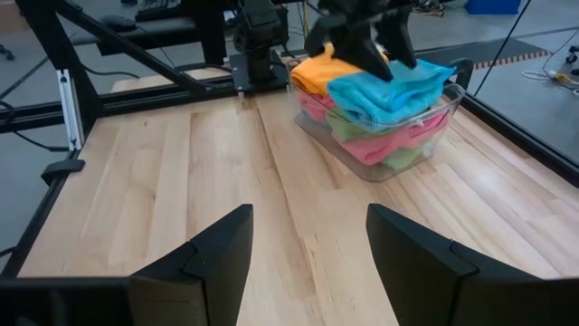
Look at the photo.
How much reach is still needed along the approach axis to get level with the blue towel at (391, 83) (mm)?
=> Approximately 329 mm.
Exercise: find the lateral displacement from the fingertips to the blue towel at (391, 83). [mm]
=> Right by 133 mm.
